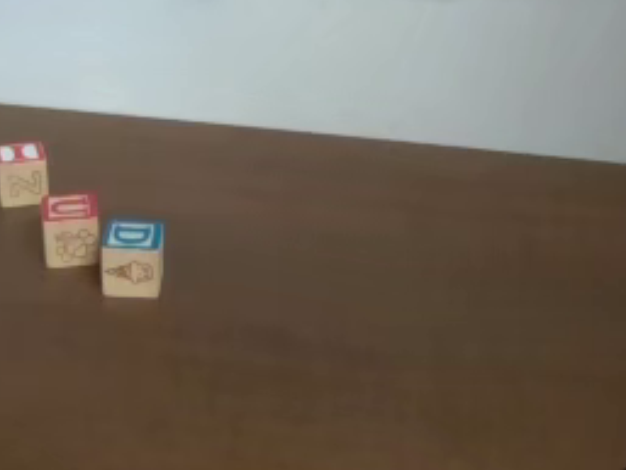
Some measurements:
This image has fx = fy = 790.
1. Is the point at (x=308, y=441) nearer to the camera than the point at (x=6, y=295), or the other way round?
the point at (x=308, y=441)
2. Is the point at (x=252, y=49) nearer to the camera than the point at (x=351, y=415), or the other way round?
the point at (x=351, y=415)
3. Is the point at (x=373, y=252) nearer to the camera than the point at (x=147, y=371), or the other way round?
the point at (x=147, y=371)
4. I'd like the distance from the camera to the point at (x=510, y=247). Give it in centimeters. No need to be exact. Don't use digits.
fifty-one centimetres
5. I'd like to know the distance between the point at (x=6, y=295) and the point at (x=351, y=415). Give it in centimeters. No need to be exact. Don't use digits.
nineteen centimetres
